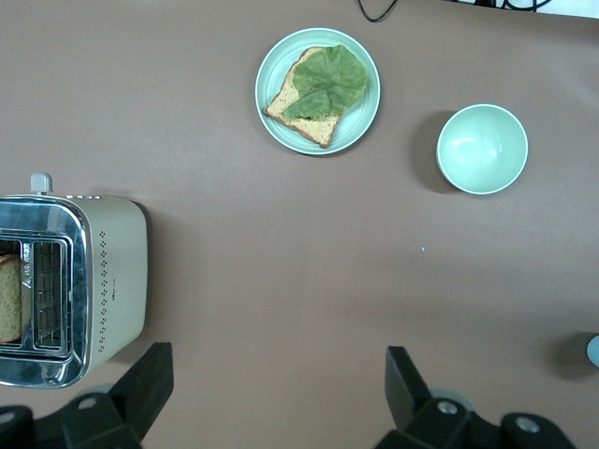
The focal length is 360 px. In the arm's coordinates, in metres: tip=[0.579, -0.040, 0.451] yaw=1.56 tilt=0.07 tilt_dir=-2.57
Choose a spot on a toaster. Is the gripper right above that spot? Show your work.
Toaster: at (75, 291)
Where the gripper would land: (307, 257)
Error right in the picture ≈ -0.289 m
Error up in the picture ≈ -0.021 m
Picture right, in the arm's axes = (cos(yaw), sin(yaw)) = (cos(1.56), sin(1.56)) = (0.011, 1.000)
Picture up, in the arm's axes = (-sin(yaw), cos(yaw)) = (-1.000, 0.011)
Move = error right · picture right + error up · picture up = -0.289 · (0.011, 1.000) + (-0.021) · (-1.000, 0.011) = (0.018, -0.289) m
Target = tip + move = (0.579, -0.040) + (0.018, -0.289) = (0.597, -0.329) m
Length of the move = √(0.018² + (-0.289)²) = 0.290 m
Lined up (within 0.02 m)? 0.290 ≥ 0.02, so no
